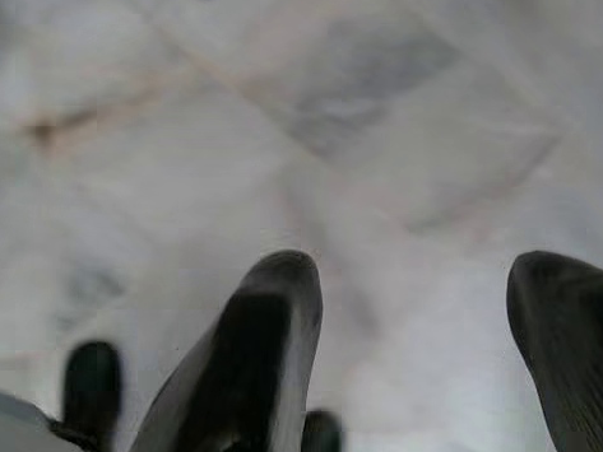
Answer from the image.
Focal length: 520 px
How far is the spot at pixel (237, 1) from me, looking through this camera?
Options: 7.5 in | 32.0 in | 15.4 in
32.0 in
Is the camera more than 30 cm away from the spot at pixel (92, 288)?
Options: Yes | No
Yes
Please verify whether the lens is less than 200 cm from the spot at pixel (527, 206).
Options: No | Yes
Yes
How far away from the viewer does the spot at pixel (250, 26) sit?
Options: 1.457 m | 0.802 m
0.802 m
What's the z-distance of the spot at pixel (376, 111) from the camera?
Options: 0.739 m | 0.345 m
0.739 m
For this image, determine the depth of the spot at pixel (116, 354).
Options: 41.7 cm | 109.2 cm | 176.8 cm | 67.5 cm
67.5 cm
